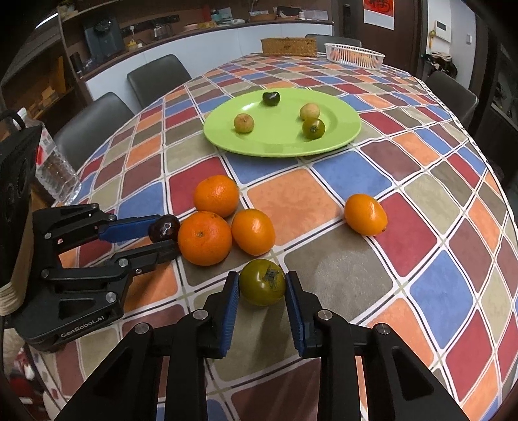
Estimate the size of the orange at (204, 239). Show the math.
Real size: about 3.9 cm
Edges: (204, 211), (204, 266)
Size in pixels = 266 - 211 = 55 px
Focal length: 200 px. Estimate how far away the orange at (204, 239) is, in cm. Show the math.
Distance from the camera = focal length * real size / size in pixels = 200 * 3.9 / 55 = 14.2 cm
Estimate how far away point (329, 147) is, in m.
0.186
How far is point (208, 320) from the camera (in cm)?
7.4
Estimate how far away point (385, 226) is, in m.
0.131
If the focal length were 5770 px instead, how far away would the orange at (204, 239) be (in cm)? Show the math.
Distance from the camera = focal length * real size / size in pixels = 5770 * 3.9 / 55 = 409.1 cm
